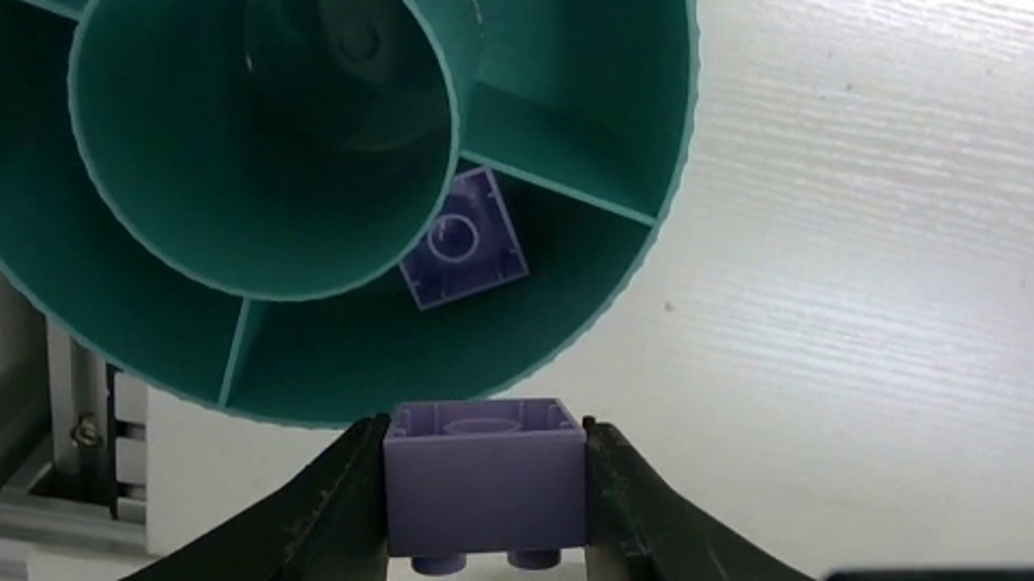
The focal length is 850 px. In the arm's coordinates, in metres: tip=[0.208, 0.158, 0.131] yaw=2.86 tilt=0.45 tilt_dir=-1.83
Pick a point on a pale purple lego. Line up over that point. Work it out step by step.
Pale purple lego: at (482, 474)
Spot straight below the gripper: (488, 441)
Offset right in the image ≈ 0.000 m
Offset up in the image ≈ 0.004 m
Image right, in the arm's axes = (cos(yaw), sin(yaw)) = (cos(2.86), sin(2.86)) = (-0.961, 0.278)
Image up, in the arm's axes = (-sin(yaw), cos(yaw)) = (-0.278, -0.961)
Move = offset right × image right + offset up × image up = 0.000 × (-0.961, 0.278) + 0.004 × (-0.278, -0.961) = (-0.001, -0.004) m
Target = tip + move = (0.208, 0.158) + (-0.001, -0.004) = (0.207, 0.154) m
Length of the move = √((-0.001)² + (-0.004)²) = 0.004 m
Lined up to begin with (within 0.02 m)? 0.004 < 0.02, so yes
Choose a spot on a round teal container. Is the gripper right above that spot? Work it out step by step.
Round teal container: at (209, 57)
Spot straight below the gripper: (488, 441)
Offset right in the image ≈ -0.063 m
Offset up in the image ≈ 0.060 m
Image right, in the arm's axes = (cos(yaw), sin(yaw)) = (cos(2.86), sin(2.86)) = (-0.961, 0.278)
Image up, in the arm's axes = (-sin(yaw), cos(yaw)) = (-0.278, -0.961)
Move = offset right × image right + offset up × image up = -0.063 × (-0.961, 0.278) + 0.060 × (-0.278, -0.961) = (0.044, -0.075) m
Target = tip + move = (0.208, 0.158) + (0.044, -0.075) = (0.252, 0.083) m
Length of the move = √(0.044² + (-0.075)²) = 0.087 m
Lined up (within 0.02 m)? 0.087 ≥ 0.02, so no
